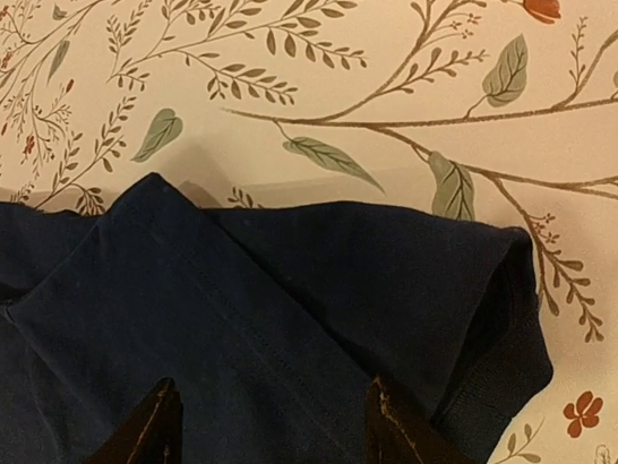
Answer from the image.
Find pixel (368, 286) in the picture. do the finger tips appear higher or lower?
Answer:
lower
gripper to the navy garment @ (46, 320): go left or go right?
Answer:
left
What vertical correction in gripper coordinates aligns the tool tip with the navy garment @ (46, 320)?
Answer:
39 mm down
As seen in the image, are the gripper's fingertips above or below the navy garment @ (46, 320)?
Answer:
below
